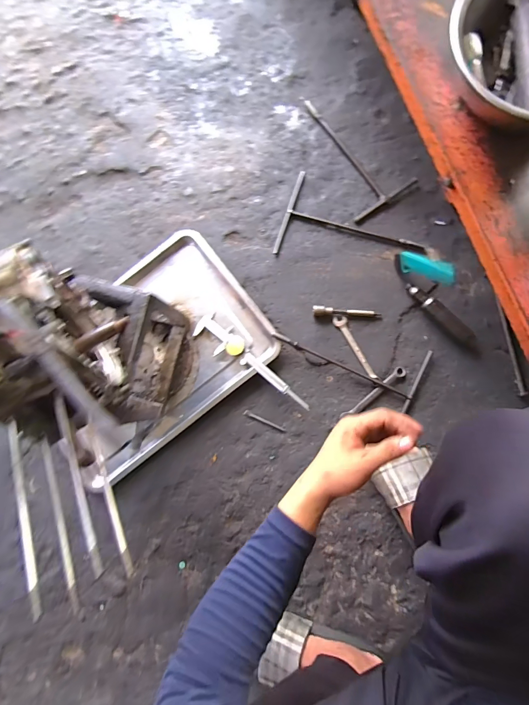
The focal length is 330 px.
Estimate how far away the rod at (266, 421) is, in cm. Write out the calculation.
Endpoints: (243, 412), (285, 432)
Actual size ≈ 9.5 cm
Apparent size = √((285 − 243)² + (432 − 412)²) = 47 px
Distance from the camera = focal length × actual size / apparent size = 330 × 9.5 / 47 = 66.7 cm
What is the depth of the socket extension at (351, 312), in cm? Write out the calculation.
Endpoints: (312, 312), (380, 314)
Actual size ≈ 13.8 cm
Apparent size = √((380 − 312)² + (314 − 312)²) = 68 px
Distance from the camera = focal length × actual size / apparent size = 330 × 13.8 / 68 = 67.0 cm
